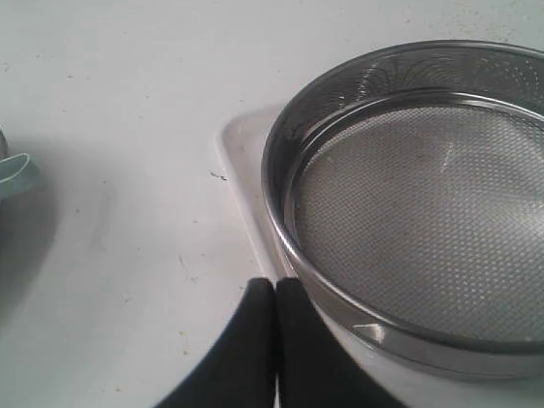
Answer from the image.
[request] Estimate the camera's range to pixel (527, 400). [cm] Reply in plain English.
[reply] Pixel (527, 400) is at a depth of 21.9 cm.
[request] Given the sieve seen at (433, 193) and pixel (431, 35), return the one closer to the camera. Reply in plain English.
[reply] Of the sieve seen at (433, 193) and pixel (431, 35), the lower depth value goes to the sieve seen at (433, 193).
[request] Depth ordering question: the white tray seen at (241, 160) in front of pixel (511, 204) relative to the camera? Yes or no?
[reply] No
[request] So is pixel (454, 77) further from the camera than 44 cm, would you say? Yes or no?
[reply] No
